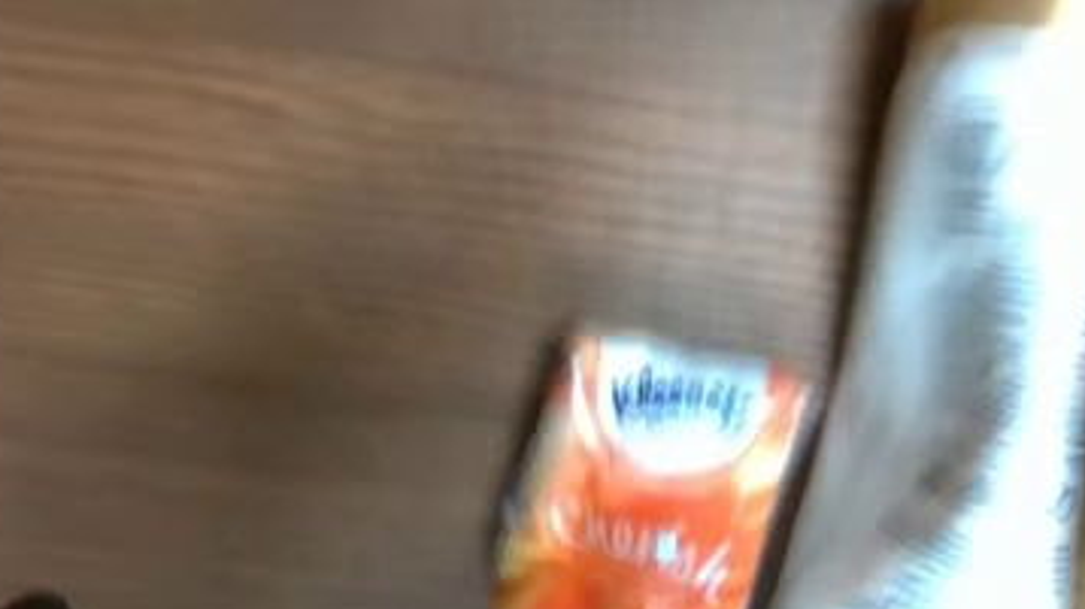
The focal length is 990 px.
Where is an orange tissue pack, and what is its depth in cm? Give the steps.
Position in the image: (640, 507)
Opposite edges: (523, 474), (763, 549)
Span in pixels = √((763 - 523)² + (549 - 474)²) = 251 px
Actual span ≈ 5.1 cm
Distance = focal length × actual span / span in pixels = 990 × 5.1 / 251 = 20.1 cm
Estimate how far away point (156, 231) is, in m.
0.223
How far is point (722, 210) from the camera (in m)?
0.223
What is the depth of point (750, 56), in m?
0.221
